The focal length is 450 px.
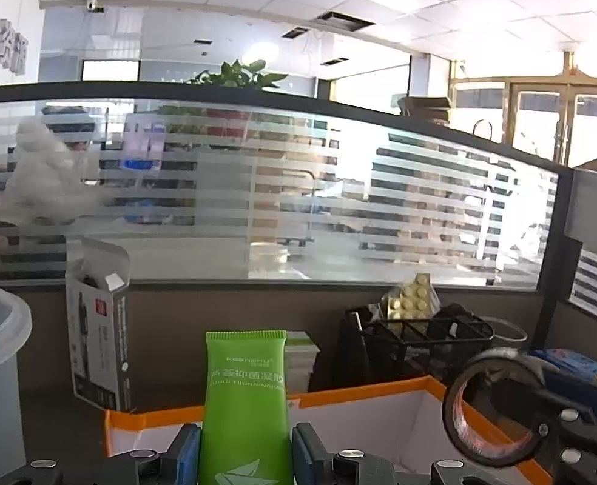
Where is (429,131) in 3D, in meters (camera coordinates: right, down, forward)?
(0.170, -0.148, 0.562)

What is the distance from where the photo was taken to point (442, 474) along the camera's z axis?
8.4 centimetres

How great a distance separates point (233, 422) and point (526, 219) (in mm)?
666

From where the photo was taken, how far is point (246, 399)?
0.412ft

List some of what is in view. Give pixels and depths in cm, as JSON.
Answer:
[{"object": "orange box", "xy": [371, 391], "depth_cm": 36.5}, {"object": "green tube", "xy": [246, 440], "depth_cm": 11.7}]

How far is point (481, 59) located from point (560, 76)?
1.168 m

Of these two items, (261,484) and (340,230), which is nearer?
(261,484)

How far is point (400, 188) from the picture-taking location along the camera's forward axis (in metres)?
0.567

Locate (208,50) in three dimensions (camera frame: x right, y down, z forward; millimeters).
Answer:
(-964, -2255, 4826)

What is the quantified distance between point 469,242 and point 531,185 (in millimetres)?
156

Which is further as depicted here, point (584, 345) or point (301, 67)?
point (301, 67)

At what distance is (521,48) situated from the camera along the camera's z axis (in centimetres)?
424.2

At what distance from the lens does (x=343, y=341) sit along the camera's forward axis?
1.723 feet

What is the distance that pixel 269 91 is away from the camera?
0.483 meters

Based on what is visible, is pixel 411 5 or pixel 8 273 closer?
pixel 8 273

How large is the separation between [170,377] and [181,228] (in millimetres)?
179

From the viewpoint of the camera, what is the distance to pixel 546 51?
406.0 cm

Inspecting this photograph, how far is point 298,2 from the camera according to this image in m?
4.193
